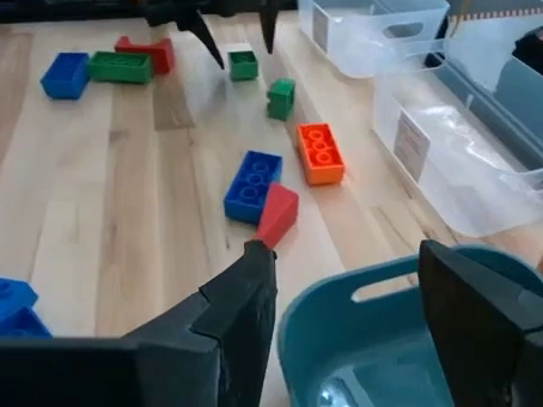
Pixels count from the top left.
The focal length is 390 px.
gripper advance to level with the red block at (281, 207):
18 centimetres
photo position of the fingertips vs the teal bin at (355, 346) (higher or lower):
Higher
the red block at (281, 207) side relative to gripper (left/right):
Left
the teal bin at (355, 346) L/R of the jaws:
Right
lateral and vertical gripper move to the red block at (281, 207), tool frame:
Left 3 centimetres / down 6 centimetres
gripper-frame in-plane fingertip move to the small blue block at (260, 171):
Left 5 centimetres / down 4 centimetres
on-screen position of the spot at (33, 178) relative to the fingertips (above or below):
Above
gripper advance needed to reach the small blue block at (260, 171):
22 centimetres
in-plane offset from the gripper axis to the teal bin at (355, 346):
Right 2 centimetres / down 11 centimetres
